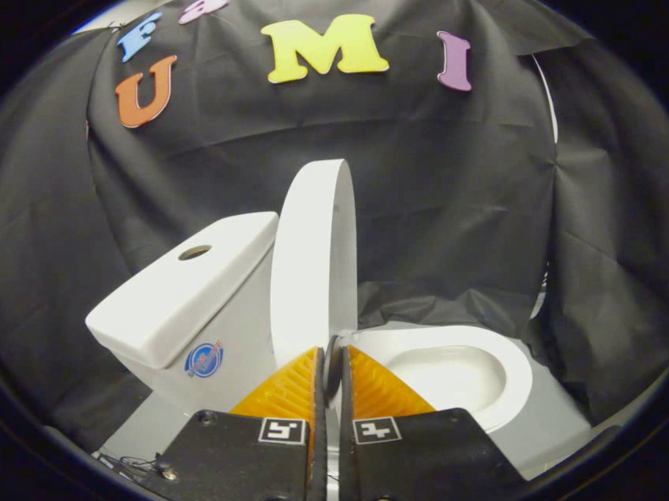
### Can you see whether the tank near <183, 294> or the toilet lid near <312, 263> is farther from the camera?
tank

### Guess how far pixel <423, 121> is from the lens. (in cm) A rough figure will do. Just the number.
78

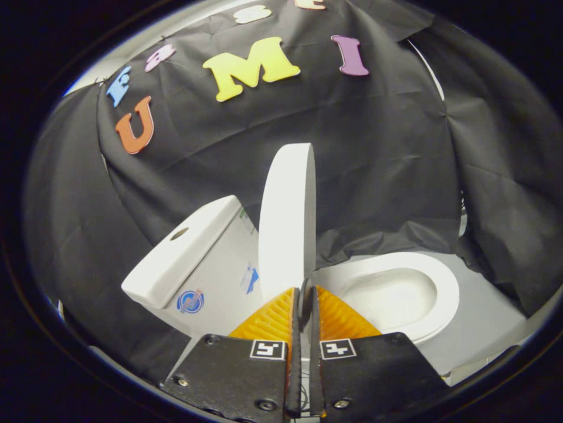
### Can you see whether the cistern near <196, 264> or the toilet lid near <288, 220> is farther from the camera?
cistern

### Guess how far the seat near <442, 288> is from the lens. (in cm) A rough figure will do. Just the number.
29

